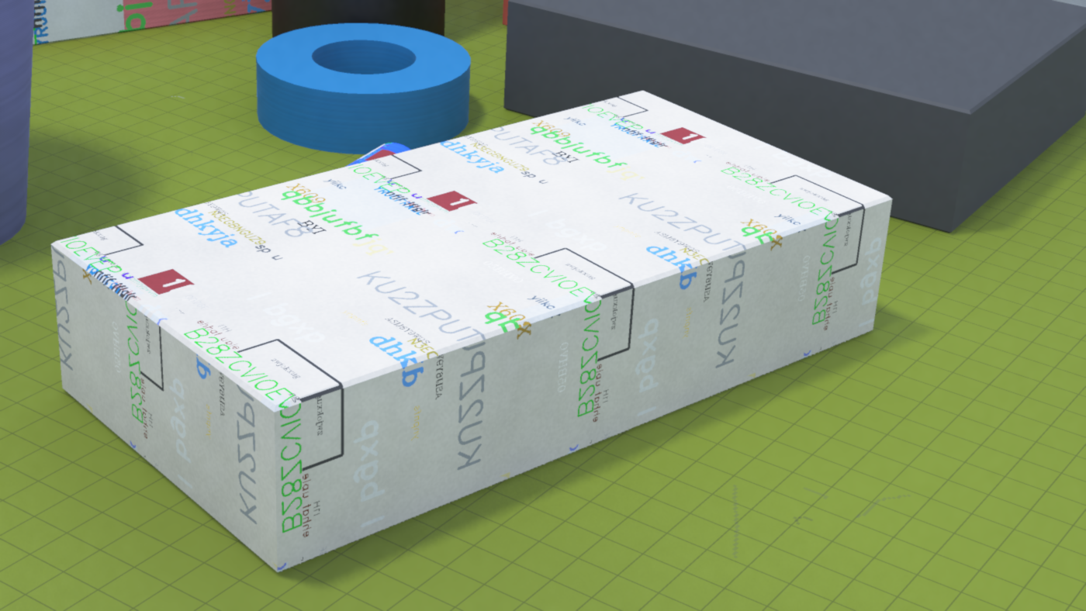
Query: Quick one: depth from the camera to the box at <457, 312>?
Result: I'd say 36.5 centimetres.
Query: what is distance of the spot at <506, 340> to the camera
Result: About 36.1 centimetres from the camera.
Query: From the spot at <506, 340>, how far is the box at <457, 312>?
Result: Around 1.2 centimetres, point to point.
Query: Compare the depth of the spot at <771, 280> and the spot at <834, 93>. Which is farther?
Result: My answer is the spot at <834, 93>.
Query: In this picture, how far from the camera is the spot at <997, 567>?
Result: Somewhere near 35.9 centimetres.
